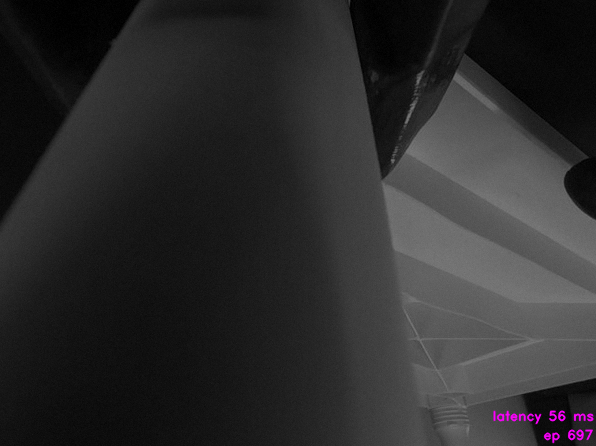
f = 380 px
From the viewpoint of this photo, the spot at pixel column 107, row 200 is 0.049 meters away.
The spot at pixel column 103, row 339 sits 0.040 meters from the camera.
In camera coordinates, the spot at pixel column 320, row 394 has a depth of 0.041 meters.
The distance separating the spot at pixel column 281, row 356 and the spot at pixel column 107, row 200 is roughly 0.030 meters.
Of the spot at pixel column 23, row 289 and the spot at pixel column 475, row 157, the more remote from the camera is the spot at pixel column 475, row 157.
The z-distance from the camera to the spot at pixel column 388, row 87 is 0.058 meters.
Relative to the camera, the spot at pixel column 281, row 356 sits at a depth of 0.041 meters.
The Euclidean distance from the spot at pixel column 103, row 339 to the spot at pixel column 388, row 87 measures 0.052 meters.
